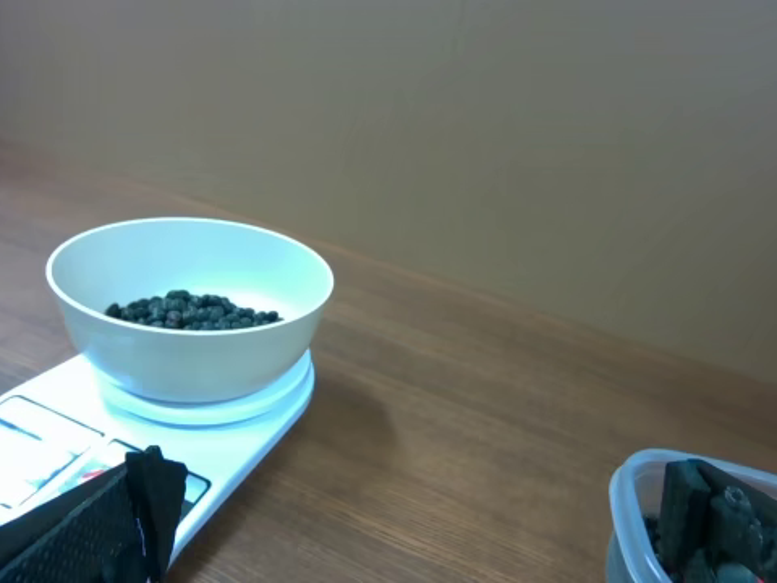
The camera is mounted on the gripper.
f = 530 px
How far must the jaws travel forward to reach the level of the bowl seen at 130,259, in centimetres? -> 27.2 centimeters
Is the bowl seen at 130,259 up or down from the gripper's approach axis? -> down
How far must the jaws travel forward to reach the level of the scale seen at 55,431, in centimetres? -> 16.1 centimeters
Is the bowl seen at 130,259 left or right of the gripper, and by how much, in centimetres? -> left by 20.8 centimeters
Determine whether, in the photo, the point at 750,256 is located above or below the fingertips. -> above
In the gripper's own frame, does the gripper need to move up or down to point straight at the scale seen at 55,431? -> down
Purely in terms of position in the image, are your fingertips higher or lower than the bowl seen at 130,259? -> lower
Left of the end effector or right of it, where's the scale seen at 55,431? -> left
